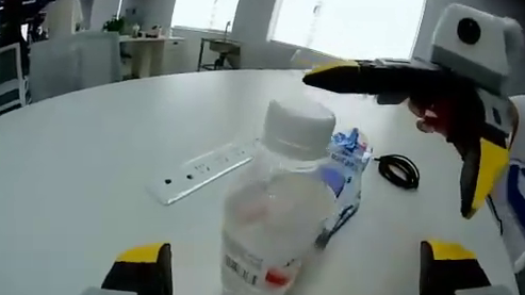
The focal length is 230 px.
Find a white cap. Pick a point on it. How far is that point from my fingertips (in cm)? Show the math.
Where the fingertips would meet: at (291, 234), depth ≈ 12.4 cm
White cap: at (299, 125), depth ≈ 8.9 cm
Forward = object depth − fingertip depth = 8.9 − 12.4 = -3.5 cm
Right of the fingertips ≈ 0.4 cm
Down from the fingertips ≈ -5.9 cm
Total distance = √(forward² + right² + down²) = √((-3.5)² + 0.4² + (-5.9)²) = 6.9 cm
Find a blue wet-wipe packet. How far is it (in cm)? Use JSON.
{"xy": [348, 148], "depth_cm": 46.0}
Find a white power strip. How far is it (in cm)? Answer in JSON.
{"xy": [207, 167], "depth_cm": 32.6}
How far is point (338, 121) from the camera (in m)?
0.710
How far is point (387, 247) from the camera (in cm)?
26.4
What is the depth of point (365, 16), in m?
2.068
